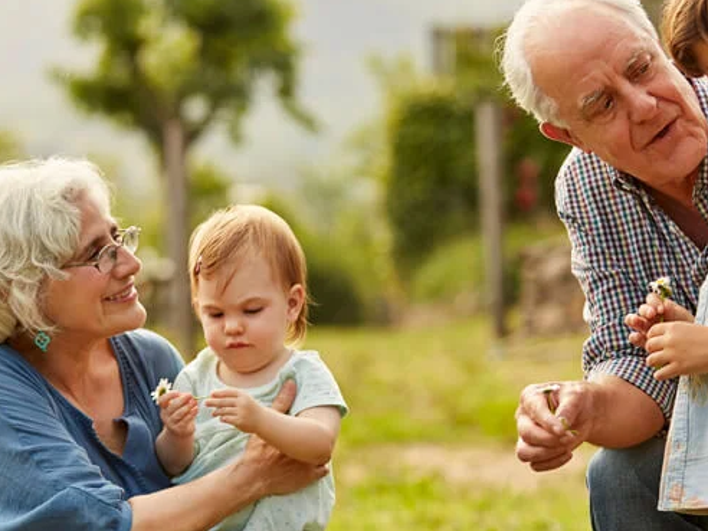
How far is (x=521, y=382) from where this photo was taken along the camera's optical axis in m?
9.50

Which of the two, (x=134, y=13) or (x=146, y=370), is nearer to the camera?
(x=146, y=370)

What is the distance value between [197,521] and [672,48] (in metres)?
1.17

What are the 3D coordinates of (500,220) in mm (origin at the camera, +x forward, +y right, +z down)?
(11812, 1182, -361)

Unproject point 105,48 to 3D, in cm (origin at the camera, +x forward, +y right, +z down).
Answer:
(2162, -360, -316)

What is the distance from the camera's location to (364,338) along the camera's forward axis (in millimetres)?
14414

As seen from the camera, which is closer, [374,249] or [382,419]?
[382,419]

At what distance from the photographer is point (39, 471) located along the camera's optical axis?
255cm

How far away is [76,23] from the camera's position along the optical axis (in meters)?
21.3

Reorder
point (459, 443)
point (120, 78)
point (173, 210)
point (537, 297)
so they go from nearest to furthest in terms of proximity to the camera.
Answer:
point (459, 443), point (173, 210), point (537, 297), point (120, 78)

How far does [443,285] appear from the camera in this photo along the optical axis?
56.7ft

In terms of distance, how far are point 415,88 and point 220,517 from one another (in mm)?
15734

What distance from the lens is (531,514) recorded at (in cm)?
580

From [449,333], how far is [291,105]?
9771 mm

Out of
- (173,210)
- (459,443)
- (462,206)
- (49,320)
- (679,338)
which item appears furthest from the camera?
(462,206)

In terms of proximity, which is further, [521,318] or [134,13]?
[134,13]

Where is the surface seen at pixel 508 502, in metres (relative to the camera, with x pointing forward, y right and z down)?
(6.04, 0.64, 0.99)

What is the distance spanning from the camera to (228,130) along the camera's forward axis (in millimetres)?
22854

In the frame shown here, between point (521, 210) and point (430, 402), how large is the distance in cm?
772

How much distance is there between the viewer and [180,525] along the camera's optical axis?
2620 millimetres

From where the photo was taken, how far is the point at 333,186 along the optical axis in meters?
79.3

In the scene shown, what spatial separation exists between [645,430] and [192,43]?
65.0 ft

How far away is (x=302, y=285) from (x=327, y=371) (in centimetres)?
17
